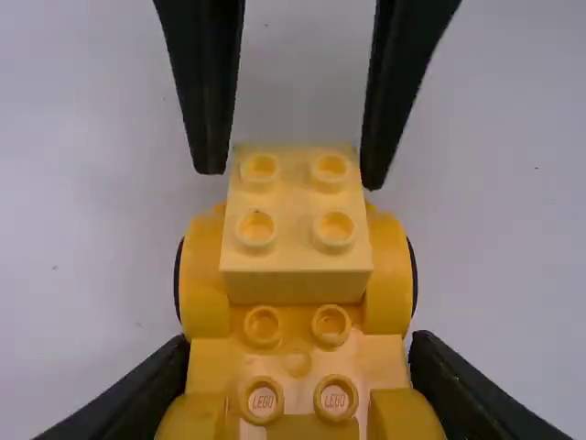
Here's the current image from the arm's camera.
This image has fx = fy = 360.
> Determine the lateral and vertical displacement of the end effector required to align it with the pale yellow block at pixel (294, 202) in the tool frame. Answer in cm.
0.2 left / 4.0 up
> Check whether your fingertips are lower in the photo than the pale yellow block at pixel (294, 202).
yes
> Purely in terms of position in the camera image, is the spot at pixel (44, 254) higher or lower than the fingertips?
higher
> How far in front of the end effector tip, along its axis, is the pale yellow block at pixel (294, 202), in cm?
0.8
